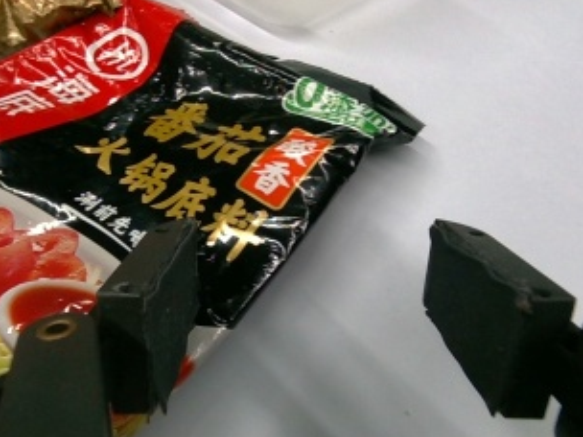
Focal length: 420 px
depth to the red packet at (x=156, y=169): 0.139 m
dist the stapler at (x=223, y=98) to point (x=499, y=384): No stapler visible
